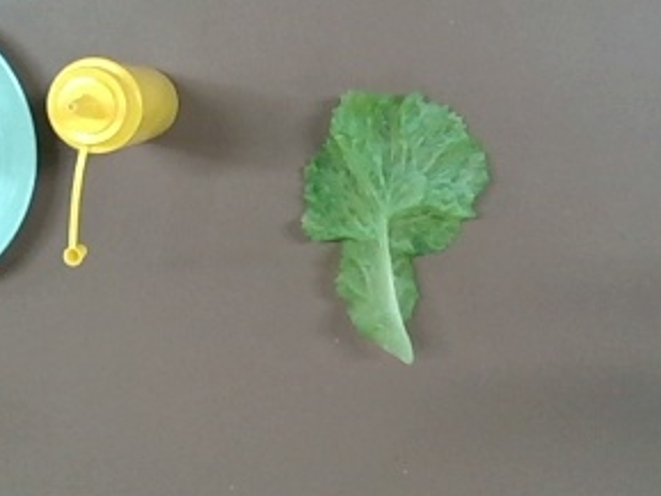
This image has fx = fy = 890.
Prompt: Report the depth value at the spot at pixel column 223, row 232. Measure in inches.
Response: ~23.2in

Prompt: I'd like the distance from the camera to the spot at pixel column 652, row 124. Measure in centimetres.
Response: ~58.2cm

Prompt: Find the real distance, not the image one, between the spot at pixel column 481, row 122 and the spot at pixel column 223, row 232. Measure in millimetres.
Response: ~185mm

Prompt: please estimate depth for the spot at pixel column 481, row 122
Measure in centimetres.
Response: ~58.0cm

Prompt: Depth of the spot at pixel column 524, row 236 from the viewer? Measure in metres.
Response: ~0.594m

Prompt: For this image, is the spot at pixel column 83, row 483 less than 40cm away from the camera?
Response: No

